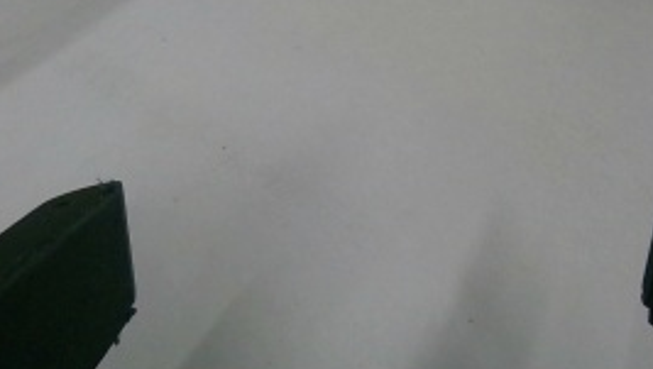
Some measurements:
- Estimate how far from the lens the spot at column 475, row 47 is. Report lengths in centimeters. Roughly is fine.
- 20 cm
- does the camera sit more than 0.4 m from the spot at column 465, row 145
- no
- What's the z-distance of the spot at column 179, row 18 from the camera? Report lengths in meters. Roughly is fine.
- 0.18 m
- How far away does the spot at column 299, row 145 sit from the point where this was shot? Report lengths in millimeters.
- 158 mm
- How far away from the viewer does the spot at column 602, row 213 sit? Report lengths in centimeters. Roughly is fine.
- 16 cm
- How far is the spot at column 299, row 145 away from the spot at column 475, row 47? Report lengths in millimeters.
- 85 mm
